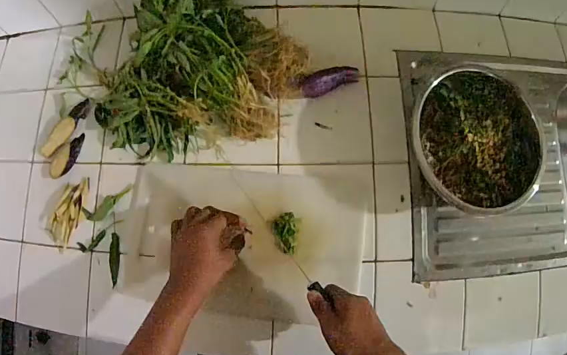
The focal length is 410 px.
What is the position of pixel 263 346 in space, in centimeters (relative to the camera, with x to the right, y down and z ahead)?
(-2.3, 25.9, 59.4)

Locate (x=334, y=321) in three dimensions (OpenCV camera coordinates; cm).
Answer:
(6.7, 17.7, 48.8)

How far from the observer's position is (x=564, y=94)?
690mm

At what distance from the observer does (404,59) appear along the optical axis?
27.58 inches

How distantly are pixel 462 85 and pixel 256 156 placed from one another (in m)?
0.376

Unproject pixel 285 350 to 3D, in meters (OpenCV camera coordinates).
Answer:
(0.010, 0.266, 0.595)

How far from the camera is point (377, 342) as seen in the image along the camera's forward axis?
1.532 feet

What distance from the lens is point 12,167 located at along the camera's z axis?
0.674 metres

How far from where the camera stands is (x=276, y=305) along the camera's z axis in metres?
0.604

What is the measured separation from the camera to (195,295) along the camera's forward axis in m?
0.511

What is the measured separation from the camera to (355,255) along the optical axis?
621 millimetres

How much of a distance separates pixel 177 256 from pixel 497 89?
568mm

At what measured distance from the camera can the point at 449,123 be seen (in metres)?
0.654

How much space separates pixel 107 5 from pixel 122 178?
1.100 ft

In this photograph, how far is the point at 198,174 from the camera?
658 millimetres

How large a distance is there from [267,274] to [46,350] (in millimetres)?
1065
